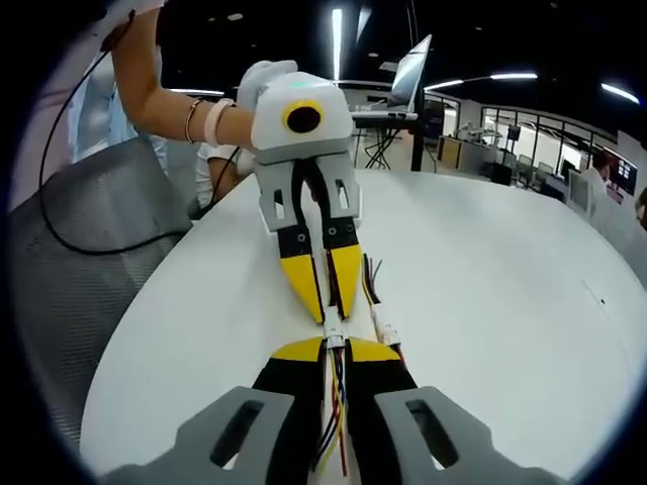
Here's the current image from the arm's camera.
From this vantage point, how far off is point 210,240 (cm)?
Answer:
23.8 centimetres
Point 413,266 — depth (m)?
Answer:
0.195 metres
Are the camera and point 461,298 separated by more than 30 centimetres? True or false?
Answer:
false
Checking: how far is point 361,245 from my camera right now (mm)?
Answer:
226 millimetres
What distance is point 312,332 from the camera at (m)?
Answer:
0.137 metres
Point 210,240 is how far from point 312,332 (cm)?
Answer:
18.4 centimetres
